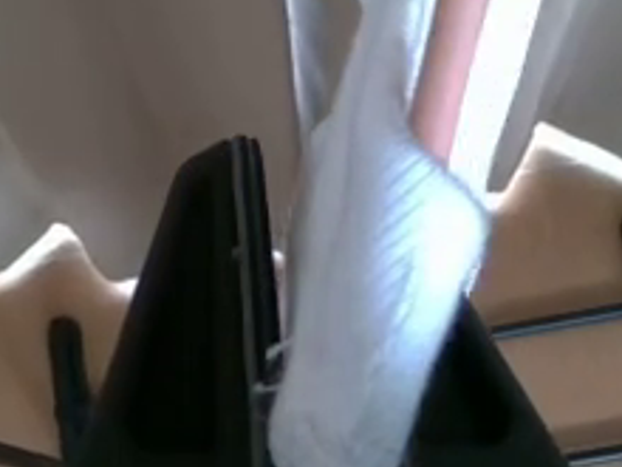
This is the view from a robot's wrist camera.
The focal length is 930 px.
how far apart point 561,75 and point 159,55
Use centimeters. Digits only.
44.8

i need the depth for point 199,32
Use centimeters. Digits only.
71.8

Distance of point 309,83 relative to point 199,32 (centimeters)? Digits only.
13.5

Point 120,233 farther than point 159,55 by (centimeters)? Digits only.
36.6

